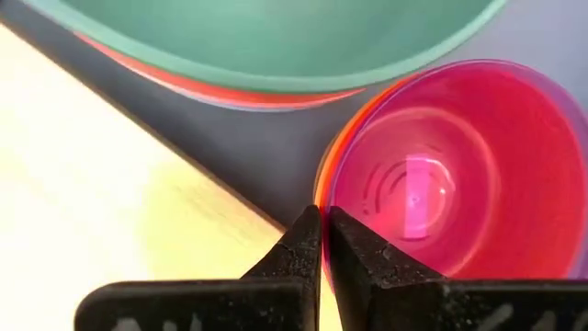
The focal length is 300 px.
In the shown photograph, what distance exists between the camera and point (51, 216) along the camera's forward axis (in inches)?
4.96

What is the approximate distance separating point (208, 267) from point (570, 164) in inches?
6.55

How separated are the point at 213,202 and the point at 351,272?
0.263ft

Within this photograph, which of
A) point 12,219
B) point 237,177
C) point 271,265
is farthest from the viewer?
point 237,177

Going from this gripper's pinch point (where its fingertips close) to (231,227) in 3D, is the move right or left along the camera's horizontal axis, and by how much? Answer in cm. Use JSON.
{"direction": "left", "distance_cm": 4.0}

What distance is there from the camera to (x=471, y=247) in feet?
0.49

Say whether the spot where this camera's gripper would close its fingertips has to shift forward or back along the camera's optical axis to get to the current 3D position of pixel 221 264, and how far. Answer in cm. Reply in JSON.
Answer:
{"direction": "forward", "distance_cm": 2.9}

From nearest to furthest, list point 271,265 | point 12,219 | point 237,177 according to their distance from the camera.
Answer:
point 271,265 → point 12,219 → point 237,177

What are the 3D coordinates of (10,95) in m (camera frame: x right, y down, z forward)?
(-0.119, -0.030, 0.122)

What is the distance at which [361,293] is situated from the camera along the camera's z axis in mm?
66

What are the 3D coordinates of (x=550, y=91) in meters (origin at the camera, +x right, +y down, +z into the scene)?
(0.104, -0.031, 0.120)

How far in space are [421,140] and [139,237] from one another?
13.9 cm

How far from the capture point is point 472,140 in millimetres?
144

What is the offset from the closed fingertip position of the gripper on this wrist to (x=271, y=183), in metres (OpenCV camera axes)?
(-0.026, -0.010, 0.074)

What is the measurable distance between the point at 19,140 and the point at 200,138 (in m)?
0.08

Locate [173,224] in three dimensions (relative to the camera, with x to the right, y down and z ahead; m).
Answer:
(-0.056, 0.025, 0.134)

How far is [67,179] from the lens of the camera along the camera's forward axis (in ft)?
0.41

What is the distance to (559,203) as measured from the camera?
131 millimetres

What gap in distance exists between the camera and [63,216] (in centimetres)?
12.7

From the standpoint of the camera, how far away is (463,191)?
150mm

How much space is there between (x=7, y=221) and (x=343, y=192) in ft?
0.47

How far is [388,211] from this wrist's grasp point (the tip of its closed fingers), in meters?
0.05

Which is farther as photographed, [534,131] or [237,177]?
[237,177]

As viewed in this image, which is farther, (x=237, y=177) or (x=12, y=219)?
(x=237, y=177)

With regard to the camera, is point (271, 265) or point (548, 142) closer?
point (271, 265)

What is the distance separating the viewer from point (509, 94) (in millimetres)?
123

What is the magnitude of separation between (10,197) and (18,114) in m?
0.04
